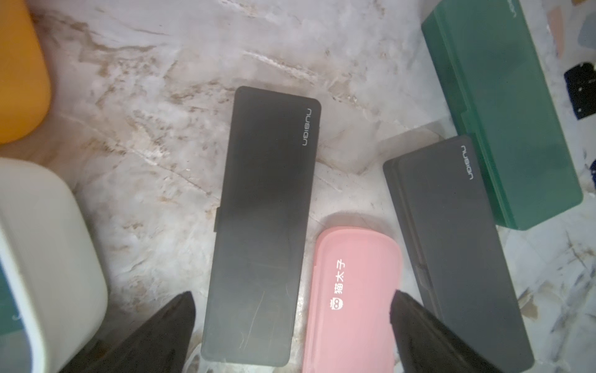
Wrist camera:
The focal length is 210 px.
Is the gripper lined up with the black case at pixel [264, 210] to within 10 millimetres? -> No.
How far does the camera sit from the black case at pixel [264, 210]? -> About 162 millimetres.
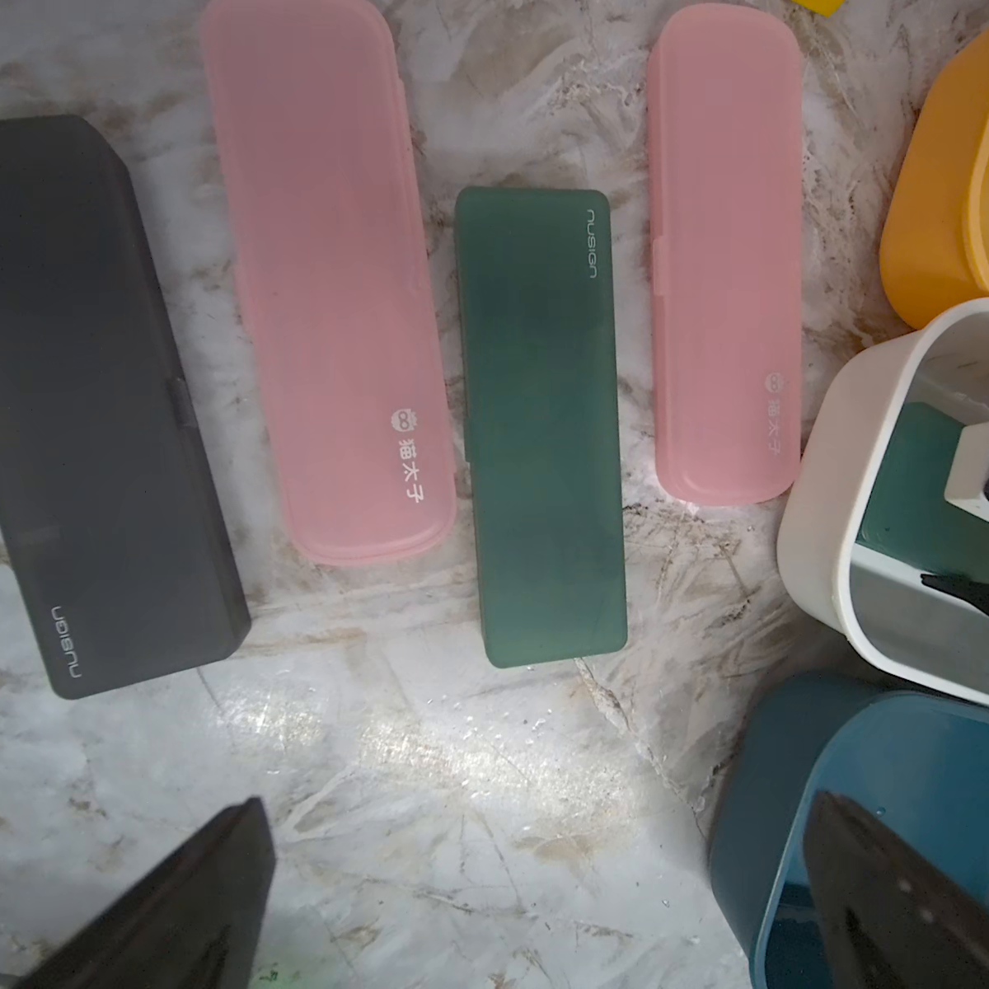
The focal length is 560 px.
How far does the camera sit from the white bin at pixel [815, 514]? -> About 266 millimetres.
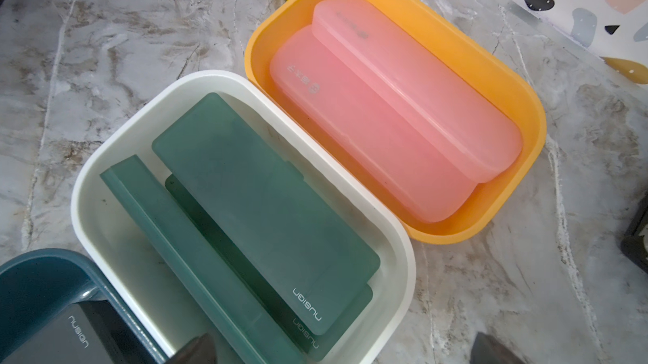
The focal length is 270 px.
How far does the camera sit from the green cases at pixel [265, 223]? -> About 203 millimetres.
